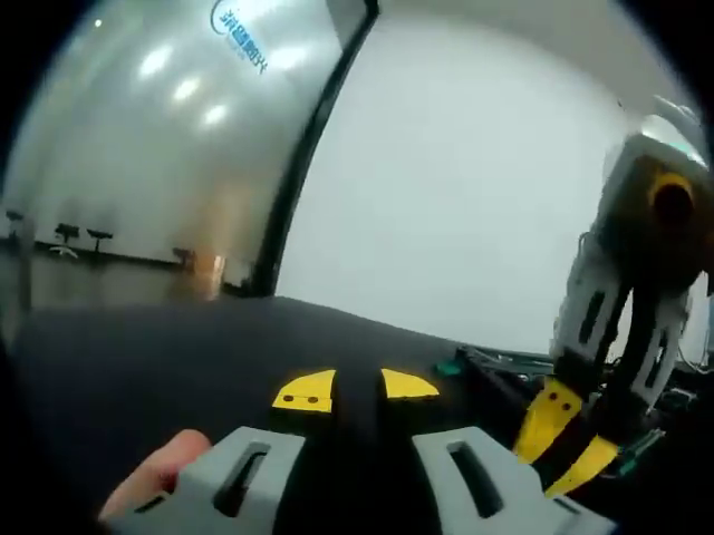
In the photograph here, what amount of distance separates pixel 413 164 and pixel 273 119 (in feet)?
1.377

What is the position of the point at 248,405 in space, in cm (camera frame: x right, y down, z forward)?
(-7.6, 9.2, 12.4)

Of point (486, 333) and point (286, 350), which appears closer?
point (286, 350)

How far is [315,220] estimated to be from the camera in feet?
2.237

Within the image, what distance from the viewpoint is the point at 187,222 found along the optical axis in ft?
1.178

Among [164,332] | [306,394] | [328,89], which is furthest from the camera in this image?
[328,89]

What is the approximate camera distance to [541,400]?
0.067m

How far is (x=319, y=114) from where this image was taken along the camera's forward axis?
676mm

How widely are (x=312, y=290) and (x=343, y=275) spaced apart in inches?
3.89

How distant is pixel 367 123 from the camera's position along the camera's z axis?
682 mm

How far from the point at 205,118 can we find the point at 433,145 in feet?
2.055

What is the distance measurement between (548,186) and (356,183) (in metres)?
0.649

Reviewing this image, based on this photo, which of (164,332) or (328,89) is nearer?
(164,332)

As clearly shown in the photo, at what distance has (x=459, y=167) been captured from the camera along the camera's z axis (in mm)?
629

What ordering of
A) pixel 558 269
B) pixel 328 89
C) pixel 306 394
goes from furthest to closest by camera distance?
pixel 328 89 → pixel 558 269 → pixel 306 394

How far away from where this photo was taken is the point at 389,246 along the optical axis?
25.42 inches

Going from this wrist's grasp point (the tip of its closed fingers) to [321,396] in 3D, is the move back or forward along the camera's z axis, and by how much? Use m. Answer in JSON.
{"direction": "back", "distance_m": 0.045}

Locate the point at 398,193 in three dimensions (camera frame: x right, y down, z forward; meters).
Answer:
(0.106, -0.212, 0.651)

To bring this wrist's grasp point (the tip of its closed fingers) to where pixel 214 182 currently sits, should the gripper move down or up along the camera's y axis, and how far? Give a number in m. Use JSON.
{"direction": "up", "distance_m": 0.226}

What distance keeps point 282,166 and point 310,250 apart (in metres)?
0.265

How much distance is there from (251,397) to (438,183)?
2.213ft

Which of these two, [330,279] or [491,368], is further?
[330,279]

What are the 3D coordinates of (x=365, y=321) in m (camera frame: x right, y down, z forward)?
(0.008, 0.137, 0.583)

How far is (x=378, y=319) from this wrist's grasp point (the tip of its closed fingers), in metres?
0.524

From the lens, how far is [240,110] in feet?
1.243

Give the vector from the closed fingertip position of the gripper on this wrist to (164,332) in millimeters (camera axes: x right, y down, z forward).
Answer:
(-196, 16, 44)

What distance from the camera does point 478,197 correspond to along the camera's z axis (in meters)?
0.615
